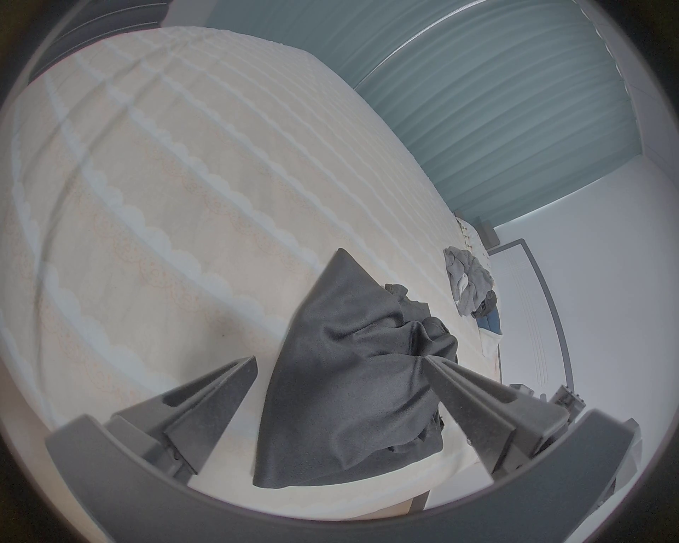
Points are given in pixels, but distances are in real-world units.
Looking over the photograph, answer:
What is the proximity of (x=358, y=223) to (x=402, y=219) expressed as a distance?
185 millimetres

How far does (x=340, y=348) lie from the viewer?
0.150 meters

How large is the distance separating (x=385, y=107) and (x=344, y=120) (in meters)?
1.026

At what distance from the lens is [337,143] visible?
1.038 ft

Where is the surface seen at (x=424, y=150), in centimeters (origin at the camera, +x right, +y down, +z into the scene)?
(65.2, -93.8, 116.6)

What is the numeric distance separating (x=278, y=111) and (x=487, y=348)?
99.0cm

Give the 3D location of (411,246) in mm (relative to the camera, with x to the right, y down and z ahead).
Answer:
(153, -54, 373)

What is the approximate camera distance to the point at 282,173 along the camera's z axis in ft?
0.644

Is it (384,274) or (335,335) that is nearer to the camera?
(335,335)

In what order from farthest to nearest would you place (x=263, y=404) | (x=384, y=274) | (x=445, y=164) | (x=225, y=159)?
(x=445, y=164) > (x=384, y=274) > (x=225, y=159) > (x=263, y=404)

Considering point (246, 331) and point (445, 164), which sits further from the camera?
point (445, 164)

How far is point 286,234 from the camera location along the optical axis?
174 mm

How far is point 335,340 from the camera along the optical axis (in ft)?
0.497

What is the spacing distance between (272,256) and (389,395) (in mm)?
171

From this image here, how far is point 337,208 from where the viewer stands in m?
0.244

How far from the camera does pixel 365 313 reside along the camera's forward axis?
17.1 centimetres

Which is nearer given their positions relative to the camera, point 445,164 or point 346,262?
point 346,262

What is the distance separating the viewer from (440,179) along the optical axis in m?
1.305

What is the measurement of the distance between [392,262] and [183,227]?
0.912 feet

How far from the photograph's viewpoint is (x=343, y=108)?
458 millimetres

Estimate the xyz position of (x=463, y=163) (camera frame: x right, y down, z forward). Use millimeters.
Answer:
(973, -858, 1134)

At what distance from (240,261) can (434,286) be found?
396 millimetres

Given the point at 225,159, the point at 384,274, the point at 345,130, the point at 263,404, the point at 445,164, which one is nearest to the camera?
the point at 263,404
